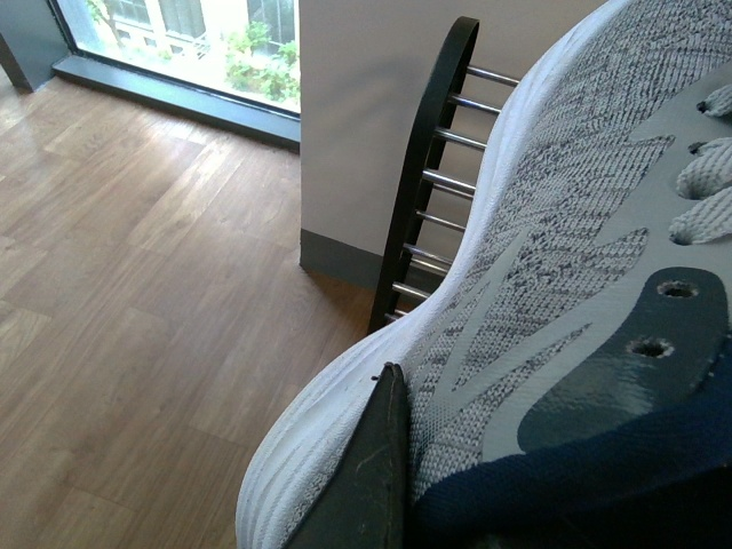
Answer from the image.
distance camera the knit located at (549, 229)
0.09 meters
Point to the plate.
Can't see any plate
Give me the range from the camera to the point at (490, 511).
0.06 meters
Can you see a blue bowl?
Nope
